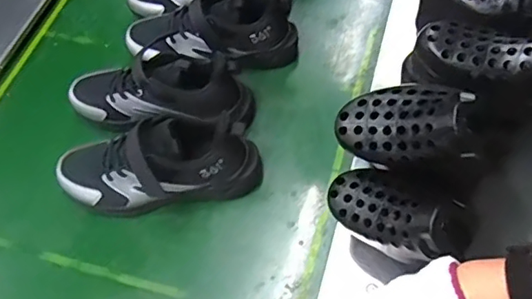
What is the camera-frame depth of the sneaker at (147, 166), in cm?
65.1
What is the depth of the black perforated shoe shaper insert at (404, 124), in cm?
49.7
